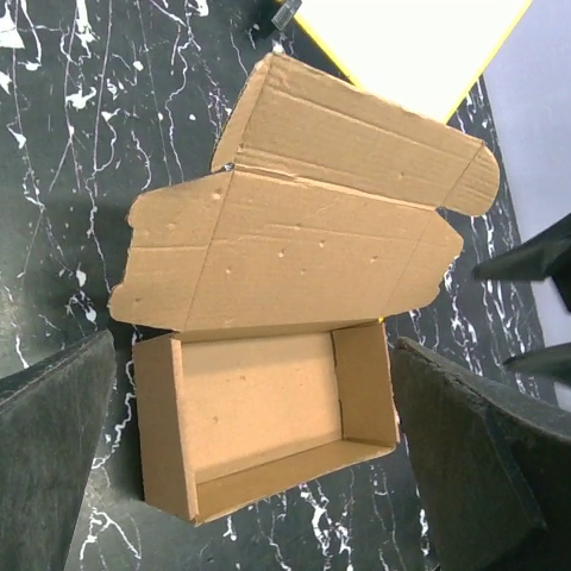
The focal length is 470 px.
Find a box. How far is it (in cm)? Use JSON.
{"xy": [270, 261], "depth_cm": 25.0}
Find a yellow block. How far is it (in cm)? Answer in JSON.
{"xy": [415, 52], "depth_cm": 44.4}
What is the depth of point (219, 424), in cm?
30.5
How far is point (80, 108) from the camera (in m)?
0.281
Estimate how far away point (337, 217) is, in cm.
25.9
